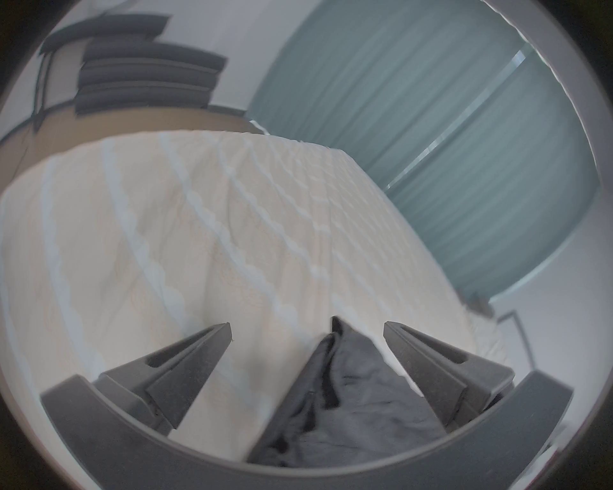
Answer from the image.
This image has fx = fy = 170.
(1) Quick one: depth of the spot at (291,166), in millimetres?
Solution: 360
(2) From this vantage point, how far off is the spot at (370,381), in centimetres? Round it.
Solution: 15
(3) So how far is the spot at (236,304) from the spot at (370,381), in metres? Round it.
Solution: 0.17
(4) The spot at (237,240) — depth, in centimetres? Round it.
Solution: 17
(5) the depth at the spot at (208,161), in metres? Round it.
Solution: 0.19
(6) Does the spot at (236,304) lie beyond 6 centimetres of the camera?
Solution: Yes.
